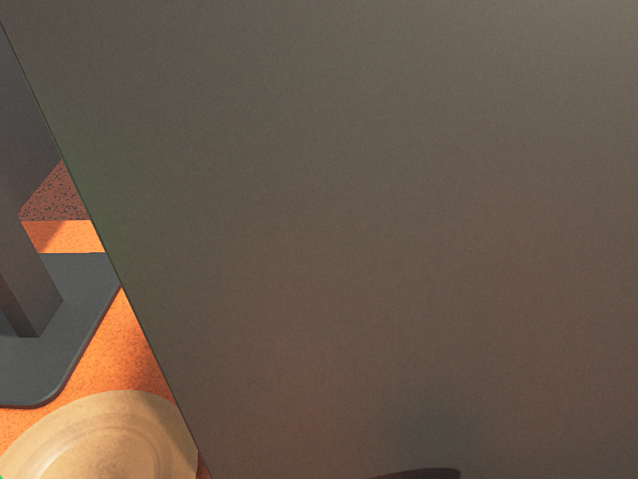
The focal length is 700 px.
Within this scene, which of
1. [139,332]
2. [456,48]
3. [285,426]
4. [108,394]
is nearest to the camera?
[456,48]

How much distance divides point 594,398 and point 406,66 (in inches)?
9.57

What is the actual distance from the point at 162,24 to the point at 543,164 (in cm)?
17.2

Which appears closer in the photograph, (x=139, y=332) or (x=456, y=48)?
(x=456, y=48)

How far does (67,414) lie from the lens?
0.626 metres

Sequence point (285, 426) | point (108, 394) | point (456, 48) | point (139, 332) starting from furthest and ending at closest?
point (139, 332), point (108, 394), point (285, 426), point (456, 48)

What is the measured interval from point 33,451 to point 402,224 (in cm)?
43.9

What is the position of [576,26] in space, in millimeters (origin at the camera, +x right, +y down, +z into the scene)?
(100, -82, 270)

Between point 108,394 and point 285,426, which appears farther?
point 108,394

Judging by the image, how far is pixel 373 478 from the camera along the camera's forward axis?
0.461 meters

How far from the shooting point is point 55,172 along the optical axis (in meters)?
2.614

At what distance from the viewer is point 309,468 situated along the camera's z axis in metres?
0.453

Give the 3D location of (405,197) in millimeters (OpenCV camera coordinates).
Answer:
(40, -19, 320)

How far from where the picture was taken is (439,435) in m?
0.432

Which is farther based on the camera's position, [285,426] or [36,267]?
[36,267]

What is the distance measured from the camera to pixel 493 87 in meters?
0.286

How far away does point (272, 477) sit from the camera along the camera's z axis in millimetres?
460

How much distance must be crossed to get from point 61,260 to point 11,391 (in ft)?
0.644

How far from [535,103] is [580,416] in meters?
0.218

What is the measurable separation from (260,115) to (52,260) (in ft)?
1.994

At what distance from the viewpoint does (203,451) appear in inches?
17.39

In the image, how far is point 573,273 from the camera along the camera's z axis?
34.9cm

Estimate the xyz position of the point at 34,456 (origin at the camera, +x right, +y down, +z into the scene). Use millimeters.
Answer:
(-244, 186, 600)
